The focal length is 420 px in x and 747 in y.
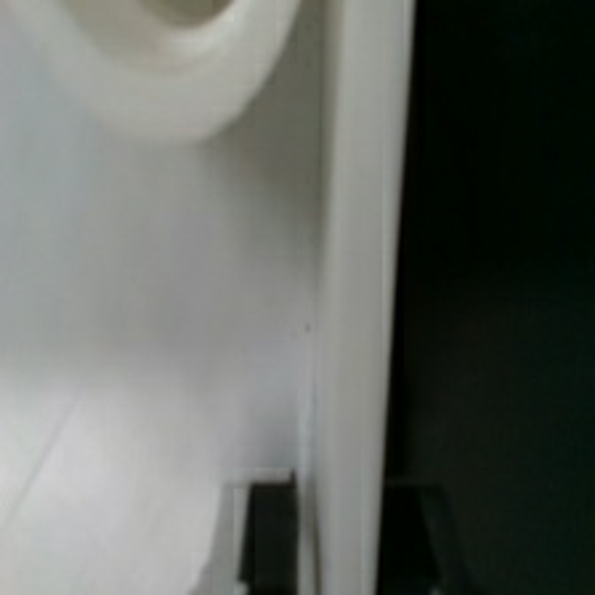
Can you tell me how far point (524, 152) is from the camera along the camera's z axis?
7.7cm

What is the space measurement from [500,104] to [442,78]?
11mm

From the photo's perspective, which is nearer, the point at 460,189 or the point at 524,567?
the point at 460,189

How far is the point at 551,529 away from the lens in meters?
0.097

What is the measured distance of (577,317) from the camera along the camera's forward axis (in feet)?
0.279

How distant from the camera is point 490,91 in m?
0.075

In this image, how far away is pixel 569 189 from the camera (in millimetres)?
79

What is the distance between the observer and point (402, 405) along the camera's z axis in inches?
2.72

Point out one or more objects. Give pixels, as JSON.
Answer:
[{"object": "round socket", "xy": [160, 54]}]

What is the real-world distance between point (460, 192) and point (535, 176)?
1.4cm

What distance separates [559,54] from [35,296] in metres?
0.091

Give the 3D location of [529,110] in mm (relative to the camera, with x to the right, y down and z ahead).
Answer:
(41, -18, 76)

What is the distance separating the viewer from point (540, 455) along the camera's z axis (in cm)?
9.2

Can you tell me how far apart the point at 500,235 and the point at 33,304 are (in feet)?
0.270

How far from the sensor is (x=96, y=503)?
0.074 meters

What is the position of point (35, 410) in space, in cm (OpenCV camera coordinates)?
(-4.4, 1.1, 7.0)

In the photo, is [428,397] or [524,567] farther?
[524,567]
